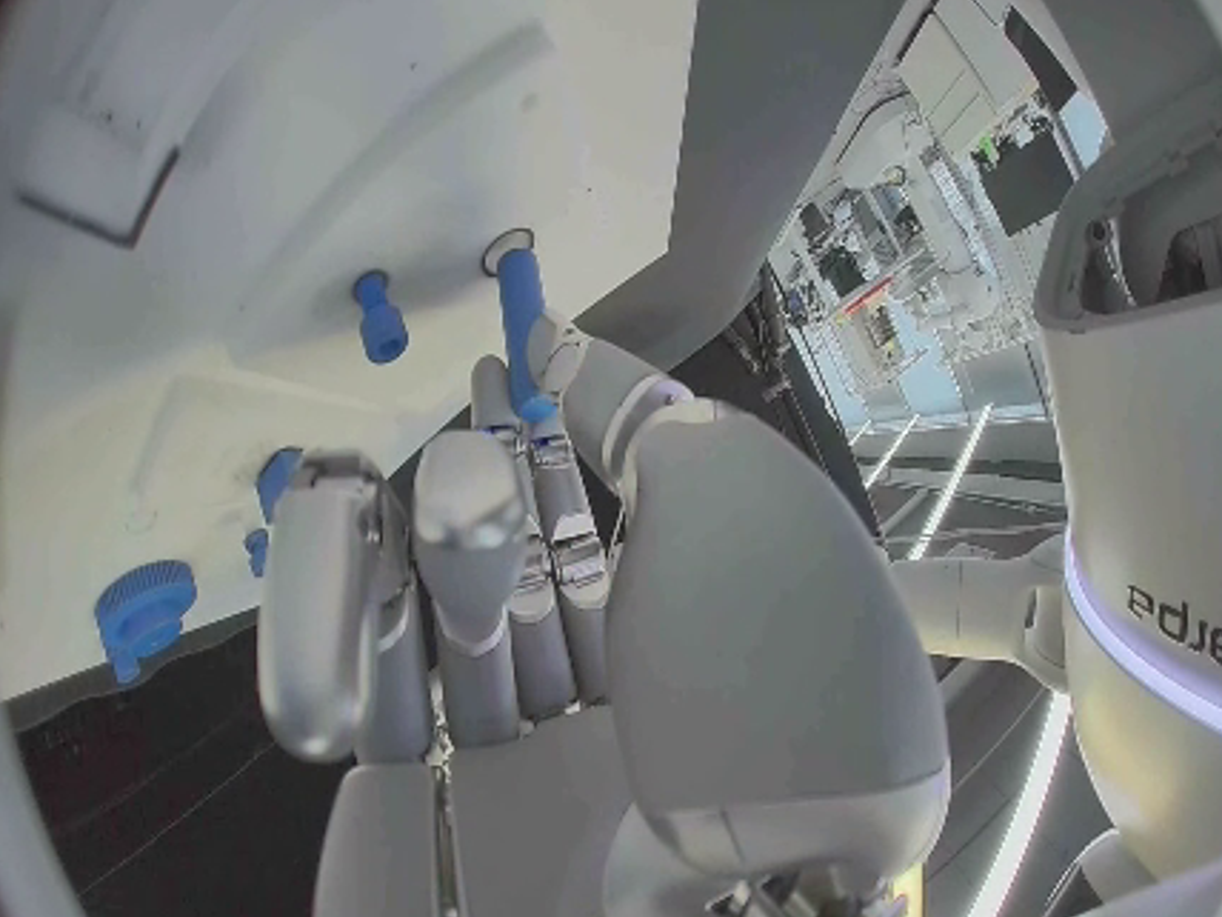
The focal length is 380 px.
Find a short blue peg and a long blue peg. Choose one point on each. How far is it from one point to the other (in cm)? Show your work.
Short blue peg: pixel (381, 312), depth ≈ 9.0 cm
Long blue peg: pixel (518, 318), depth ≈ 12.2 cm
Gap in the image plane ≈ 3.2 cm
Depth gap = 12.2 − 9.0 = 3.2 cm
Distance = √(gap in the image plane² + depth gap²) = √(3.2² + 3.2²) = 4.5 cm
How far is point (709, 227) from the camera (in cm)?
24.2
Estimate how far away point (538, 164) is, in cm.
10.7
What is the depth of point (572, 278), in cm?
18.5
